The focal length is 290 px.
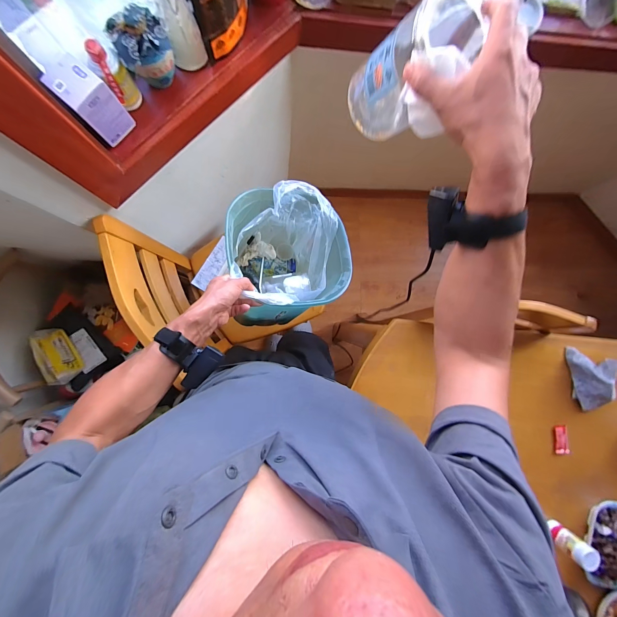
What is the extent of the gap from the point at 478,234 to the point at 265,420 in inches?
12.57

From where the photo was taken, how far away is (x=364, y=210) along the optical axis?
5.019 feet

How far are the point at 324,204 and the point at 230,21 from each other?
14.16 inches

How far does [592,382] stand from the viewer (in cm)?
79.2

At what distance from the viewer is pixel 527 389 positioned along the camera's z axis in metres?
0.874

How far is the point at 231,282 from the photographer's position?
49.4 centimetres

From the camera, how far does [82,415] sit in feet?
1.186

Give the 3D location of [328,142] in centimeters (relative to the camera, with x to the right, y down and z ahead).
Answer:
(8.0, -66.1, 117.0)

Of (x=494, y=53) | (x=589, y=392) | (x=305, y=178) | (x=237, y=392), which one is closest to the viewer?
(x=494, y=53)

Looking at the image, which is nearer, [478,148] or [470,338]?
[478,148]

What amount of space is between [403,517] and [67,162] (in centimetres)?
66.8

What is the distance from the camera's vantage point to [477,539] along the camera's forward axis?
21.2cm

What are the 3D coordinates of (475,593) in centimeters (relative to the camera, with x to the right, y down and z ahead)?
(11.1, 18.9, 19.5)

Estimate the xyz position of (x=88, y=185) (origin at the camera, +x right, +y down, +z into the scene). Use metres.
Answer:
(-0.407, -0.228, 0.542)

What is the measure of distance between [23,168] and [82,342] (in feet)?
2.168

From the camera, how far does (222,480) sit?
0.217 metres

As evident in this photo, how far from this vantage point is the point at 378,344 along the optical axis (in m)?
0.771

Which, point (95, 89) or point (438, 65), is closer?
point (438, 65)

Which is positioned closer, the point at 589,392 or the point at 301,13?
the point at 301,13

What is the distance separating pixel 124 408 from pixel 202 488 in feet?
0.794

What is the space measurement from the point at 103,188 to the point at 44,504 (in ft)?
1.823

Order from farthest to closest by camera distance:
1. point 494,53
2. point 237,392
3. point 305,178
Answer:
1. point 305,178
2. point 237,392
3. point 494,53

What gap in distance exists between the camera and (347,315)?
1.533 m
